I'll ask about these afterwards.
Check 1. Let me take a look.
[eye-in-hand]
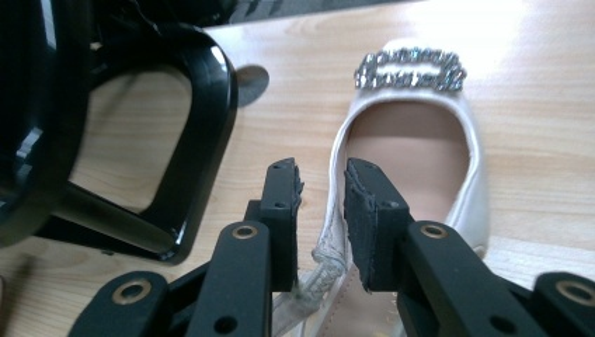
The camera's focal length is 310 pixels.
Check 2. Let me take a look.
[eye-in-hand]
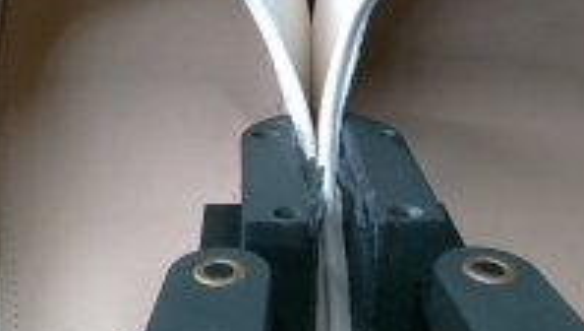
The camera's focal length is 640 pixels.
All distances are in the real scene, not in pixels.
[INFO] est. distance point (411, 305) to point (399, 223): 10 mm
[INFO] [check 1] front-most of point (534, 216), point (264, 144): point (534, 216)
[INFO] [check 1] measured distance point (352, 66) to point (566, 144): 142 mm
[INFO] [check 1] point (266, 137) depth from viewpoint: 229 mm
